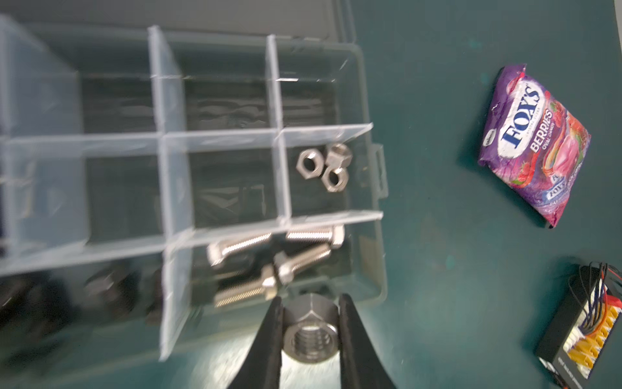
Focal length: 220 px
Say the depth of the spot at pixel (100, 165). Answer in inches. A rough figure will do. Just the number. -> 7
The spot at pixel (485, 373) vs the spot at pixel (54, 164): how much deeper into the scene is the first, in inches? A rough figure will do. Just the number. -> 4
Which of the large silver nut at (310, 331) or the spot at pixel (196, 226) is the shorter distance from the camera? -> large silver nut at (310, 331)
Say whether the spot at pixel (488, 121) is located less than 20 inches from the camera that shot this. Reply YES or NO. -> YES
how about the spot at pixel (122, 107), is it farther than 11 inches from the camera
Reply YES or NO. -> NO
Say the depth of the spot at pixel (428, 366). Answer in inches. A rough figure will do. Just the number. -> 9
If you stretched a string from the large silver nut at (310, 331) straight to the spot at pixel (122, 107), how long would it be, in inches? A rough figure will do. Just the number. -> 8
